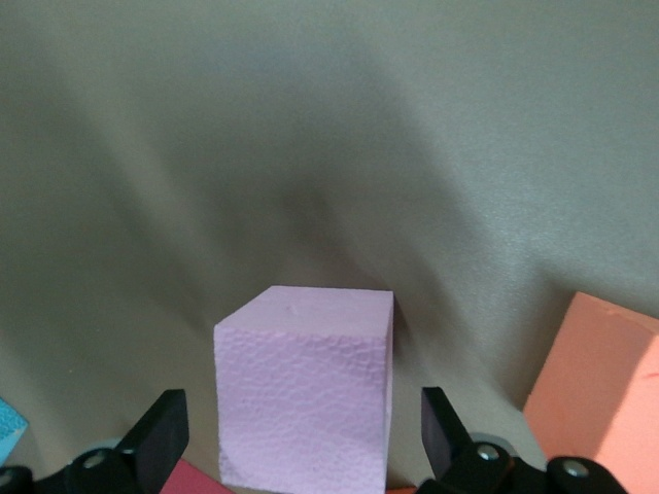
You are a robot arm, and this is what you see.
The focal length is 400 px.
Question: In the wrist camera's image, what's the vertical gap between the pale purple block at column 309, row 351 and the gripper's pointing direction? Answer in mm. Digits only. Count down as positive.
Answer: -33

Question: By how much, and which way, is the pale purple block at column 309, row 351 off to the side of the gripper? Answer in mm. Digits only. Use signs: + is right.
Answer: +4

